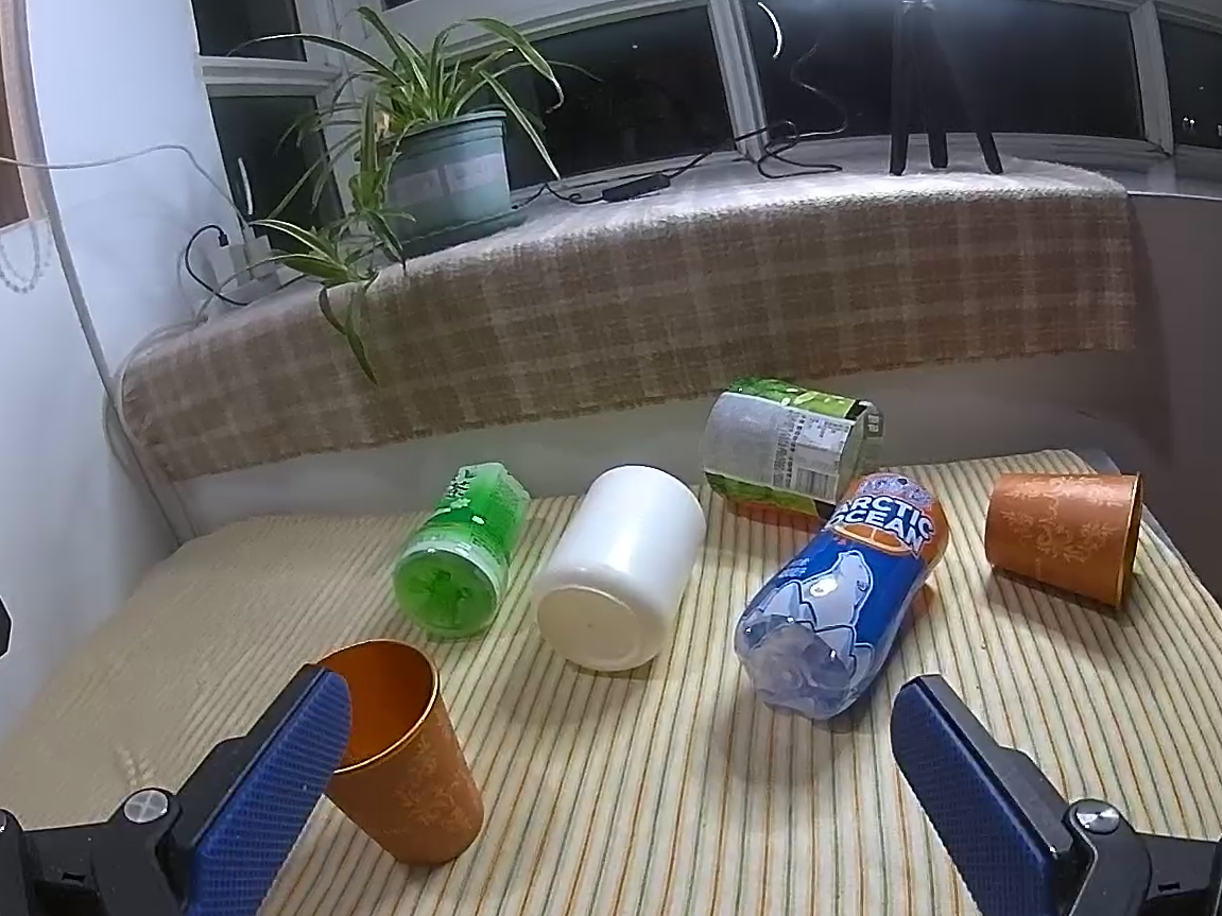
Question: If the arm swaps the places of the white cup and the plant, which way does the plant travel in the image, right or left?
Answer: right

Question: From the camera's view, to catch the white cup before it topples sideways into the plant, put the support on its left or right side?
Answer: left

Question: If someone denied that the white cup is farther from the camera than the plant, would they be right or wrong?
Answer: right

